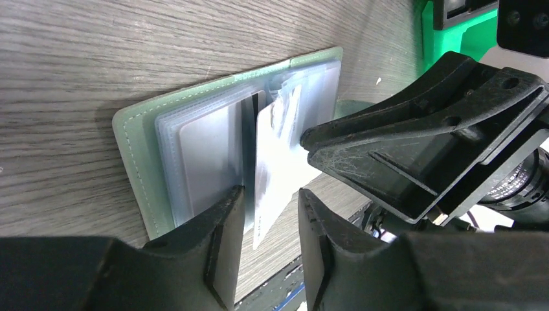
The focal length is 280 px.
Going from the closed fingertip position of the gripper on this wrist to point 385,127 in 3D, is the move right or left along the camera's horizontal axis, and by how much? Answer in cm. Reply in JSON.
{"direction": "right", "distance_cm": 6.6}

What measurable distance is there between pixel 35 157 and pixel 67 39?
37 mm

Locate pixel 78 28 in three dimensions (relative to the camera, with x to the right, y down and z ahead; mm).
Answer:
(-58, -38, 81)

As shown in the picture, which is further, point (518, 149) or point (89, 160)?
point (518, 149)

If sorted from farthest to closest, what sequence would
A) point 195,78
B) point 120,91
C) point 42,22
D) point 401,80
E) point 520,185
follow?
point 401,80 → point 520,185 → point 195,78 → point 120,91 → point 42,22

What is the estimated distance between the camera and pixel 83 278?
0.031 meters

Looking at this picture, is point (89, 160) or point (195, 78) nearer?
point (89, 160)

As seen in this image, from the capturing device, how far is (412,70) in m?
0.357

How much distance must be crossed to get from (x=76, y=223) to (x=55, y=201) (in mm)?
12

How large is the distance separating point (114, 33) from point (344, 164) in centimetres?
12.7

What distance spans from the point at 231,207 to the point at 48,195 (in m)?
0.061

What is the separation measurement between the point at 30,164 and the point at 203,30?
76 mm

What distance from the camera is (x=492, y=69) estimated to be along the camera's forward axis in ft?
0.554

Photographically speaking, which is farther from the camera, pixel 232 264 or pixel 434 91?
pixel 434 91

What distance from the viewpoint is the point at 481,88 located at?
153 millimetres

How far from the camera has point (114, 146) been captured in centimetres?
10.3

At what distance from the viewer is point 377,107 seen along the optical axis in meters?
0.189

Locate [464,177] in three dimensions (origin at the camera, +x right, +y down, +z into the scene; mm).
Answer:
(115, 12, 167)

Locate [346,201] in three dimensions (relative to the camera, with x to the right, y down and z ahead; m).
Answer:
(0.092, 0.056, 0.359)

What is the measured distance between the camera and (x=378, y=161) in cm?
16.4

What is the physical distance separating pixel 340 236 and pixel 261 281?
19.7 cm

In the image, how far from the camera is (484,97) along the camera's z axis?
0.148 m

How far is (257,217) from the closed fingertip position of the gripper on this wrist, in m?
0.034

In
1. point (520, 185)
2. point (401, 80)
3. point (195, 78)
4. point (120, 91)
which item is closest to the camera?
point (120, 91)

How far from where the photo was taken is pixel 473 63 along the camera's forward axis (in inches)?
7.03

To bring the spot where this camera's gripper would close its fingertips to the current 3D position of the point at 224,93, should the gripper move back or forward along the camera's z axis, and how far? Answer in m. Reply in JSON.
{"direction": "back", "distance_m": 0.024}

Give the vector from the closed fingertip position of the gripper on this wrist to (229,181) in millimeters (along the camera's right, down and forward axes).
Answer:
(-22, -5, 1)
